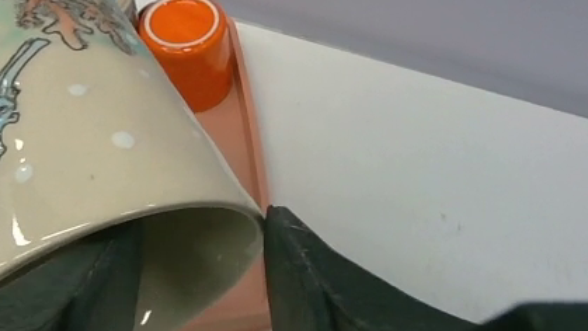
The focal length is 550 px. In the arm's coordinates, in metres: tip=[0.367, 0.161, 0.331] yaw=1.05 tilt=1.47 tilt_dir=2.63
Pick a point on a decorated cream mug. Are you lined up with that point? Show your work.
Decorated cream mug: pixel (42, 133)
Where the gripper would land if lowered vertically: (202, 219)
Error right in the image ≈ -0.032 m
Error up in the image ≈ 0.001 m
Image right, in the arm's axes = (cos(yaw), sin(yaw)) = (cos(1.05), sin(1.05)) = (0.498, 0.867)
Image up, in the arm's axes = (-sin(yaw), cos(yaw)) = (-0.867, 0.498)
Move = error right × image right + error up × image up = -0.032 × (0.498, 0.867) + 0.001 × (-0.867, 0.498) = (-0.017, -0.027) m
Goal = tip + move = (0.367, 0.161) + (-0.017, -0.027) = (0.350, 0.134) m
Distance to move = √((-0.017)² + (-0.027)²) = 0.032 m
Lined up (within 0.02 m)? 0.032 ≥ 0.02, so no
